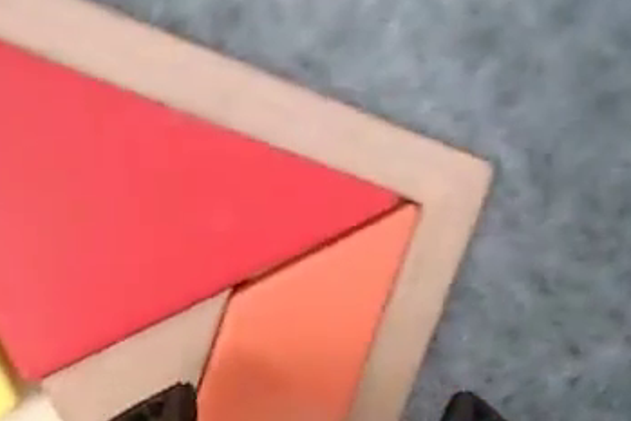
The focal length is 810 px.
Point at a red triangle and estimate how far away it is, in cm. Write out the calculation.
Location: (98, 210)
Edge pixels: (4, 347), (105, 84)
Apparent size = √((105 - 4)² + (347 - 84)²) = 282 px
Actual size ≈ 4.4 cm
Depth = focal length · actual size / apparent size = 810 · 4.4 / 282 = 12.6 cm
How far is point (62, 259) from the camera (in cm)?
12.9
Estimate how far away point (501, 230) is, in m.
0.149
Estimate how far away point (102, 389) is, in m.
0.135
